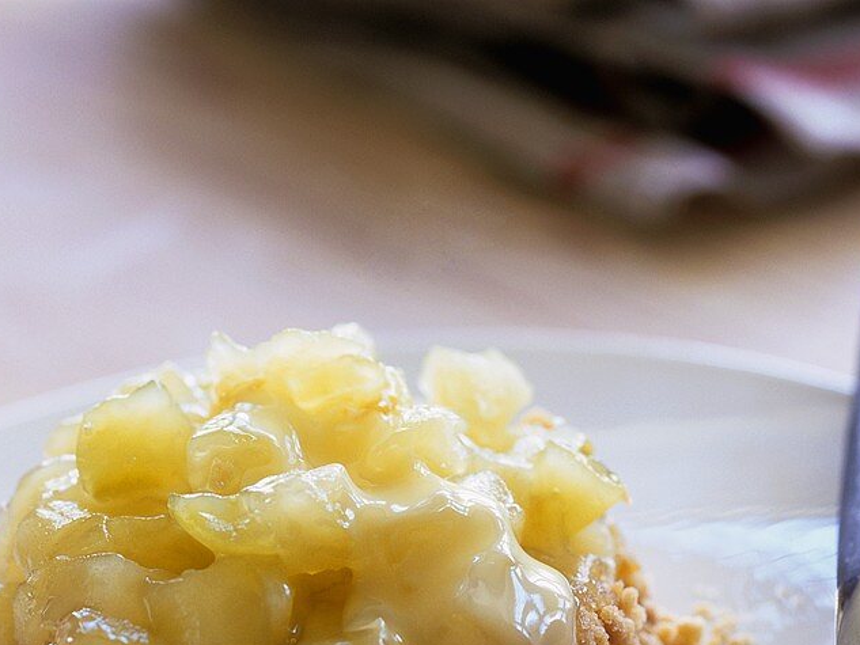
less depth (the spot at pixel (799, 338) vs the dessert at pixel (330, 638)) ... the dessert at pixel (330, 638)
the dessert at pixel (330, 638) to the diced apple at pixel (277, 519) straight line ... 18 mm
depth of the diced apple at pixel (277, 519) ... 372 mm
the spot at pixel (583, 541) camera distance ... 406 mm
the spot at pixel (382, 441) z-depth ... 387 mm
